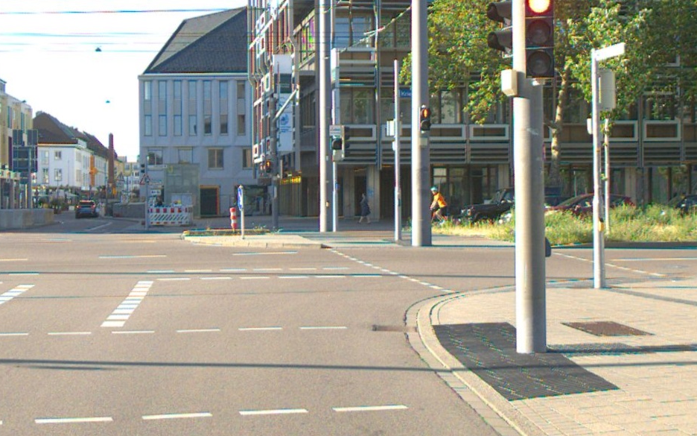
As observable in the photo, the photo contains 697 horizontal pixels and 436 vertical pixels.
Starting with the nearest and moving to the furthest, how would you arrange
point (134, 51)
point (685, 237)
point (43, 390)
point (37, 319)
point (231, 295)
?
point (43, 390)
point (37, 319)
point (231, 295)
point (685, 237)
point (134, 51)

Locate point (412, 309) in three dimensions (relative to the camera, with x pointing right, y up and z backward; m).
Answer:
(0.81, -1.12, -15.56)

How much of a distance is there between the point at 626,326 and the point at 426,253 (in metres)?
13.3

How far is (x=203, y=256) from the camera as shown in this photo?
2584 cm

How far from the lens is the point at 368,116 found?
2653 inches

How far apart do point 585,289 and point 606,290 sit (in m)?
0.43

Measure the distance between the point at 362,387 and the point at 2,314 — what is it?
679 cm

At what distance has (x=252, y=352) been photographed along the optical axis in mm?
11336

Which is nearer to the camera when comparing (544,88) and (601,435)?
(601,435)

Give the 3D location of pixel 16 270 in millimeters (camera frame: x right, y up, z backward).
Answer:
(-6306, -943, -22539)

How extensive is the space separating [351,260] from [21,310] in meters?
10.5

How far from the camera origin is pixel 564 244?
96.5 ft

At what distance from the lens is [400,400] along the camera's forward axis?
889 centimetres

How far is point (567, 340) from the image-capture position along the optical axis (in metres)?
12.1

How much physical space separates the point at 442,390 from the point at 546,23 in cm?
5315

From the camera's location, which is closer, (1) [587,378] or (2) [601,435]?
(2) [601,435]

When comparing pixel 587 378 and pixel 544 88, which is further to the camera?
pixel 544 88

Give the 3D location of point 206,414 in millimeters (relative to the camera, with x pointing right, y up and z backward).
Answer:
(-972, -1283, -8205)

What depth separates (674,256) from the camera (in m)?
26.4

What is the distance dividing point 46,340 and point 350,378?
3660 mm

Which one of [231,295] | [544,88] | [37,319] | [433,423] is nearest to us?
[433,423]

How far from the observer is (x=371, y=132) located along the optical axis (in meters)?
67.0

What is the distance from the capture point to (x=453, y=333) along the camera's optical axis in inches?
511
